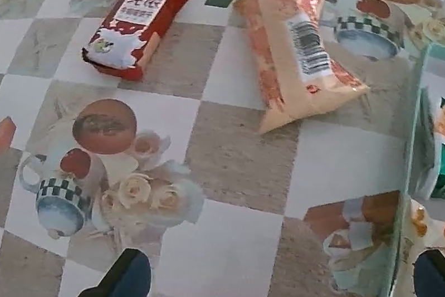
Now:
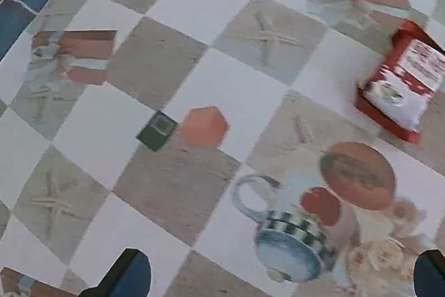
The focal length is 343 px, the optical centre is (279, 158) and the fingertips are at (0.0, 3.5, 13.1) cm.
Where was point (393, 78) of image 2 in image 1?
[107, 32]
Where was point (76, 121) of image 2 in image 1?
out of view
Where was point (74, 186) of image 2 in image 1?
out of view
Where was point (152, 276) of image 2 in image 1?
out of view
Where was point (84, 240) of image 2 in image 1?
out of view
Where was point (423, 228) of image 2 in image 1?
[169, 154]
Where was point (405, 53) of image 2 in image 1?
[121, 6]
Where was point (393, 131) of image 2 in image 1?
[124, 76]
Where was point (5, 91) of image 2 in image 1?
out of view
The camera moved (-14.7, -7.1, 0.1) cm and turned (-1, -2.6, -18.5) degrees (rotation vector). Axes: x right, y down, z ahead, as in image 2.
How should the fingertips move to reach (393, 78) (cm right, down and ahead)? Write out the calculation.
Same point in image 1: (107, 32)
Lens distortion: too large to triangulate
Depth ≈ 20.4 cm
Right of the camera ≈ 7.2 cm
Down from the camera ≈ -5.1 cm
Offset = (right, down, depth) - fingertips = (7.2, -5.1, 20.4) - (0.0, 3.5, 13.1) = (7.2, -8.6, 7.3) cm
Is that point where the fingertips would close? no
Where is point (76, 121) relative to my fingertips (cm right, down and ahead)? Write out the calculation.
Same point in image 1: out of view, so can't triangulate
Depth ≈ 21.4 cm
Right of the camera ≈ -14.6 cm
Down from the camera ≈ -2.7 cm
Offset = (right, down, depth) - fingertips = (-14.6, -2.7, 21.4) - (0.0, 3.5, 13.1) = (-14.6, -6.2, 8.3) cm
Is that point where the fingertips would close? no
